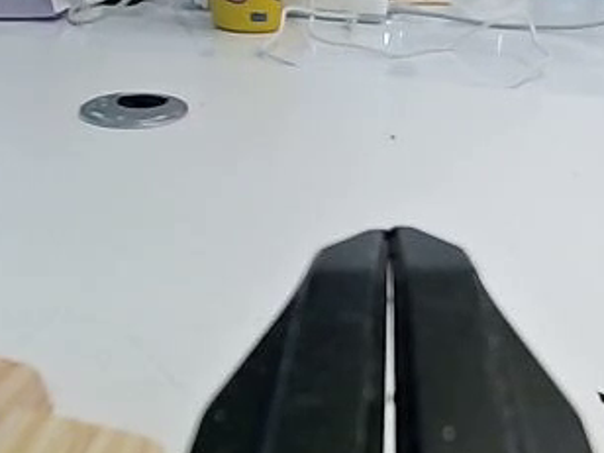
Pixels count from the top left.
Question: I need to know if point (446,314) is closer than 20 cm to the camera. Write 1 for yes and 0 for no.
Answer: 1

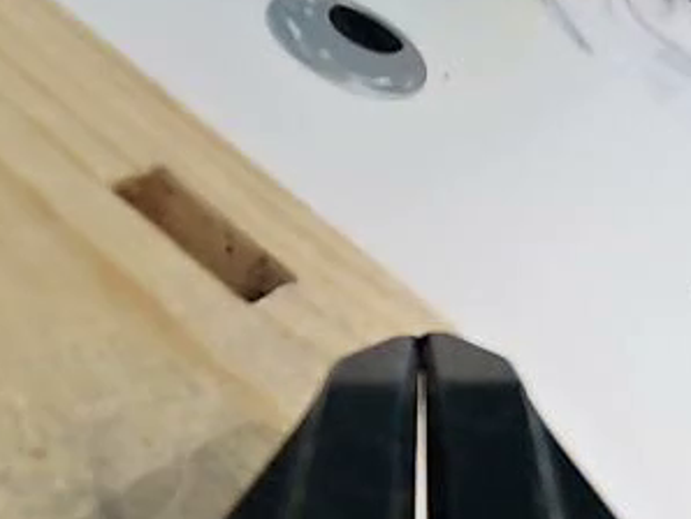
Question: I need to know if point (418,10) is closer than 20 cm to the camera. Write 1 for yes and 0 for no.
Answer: 0

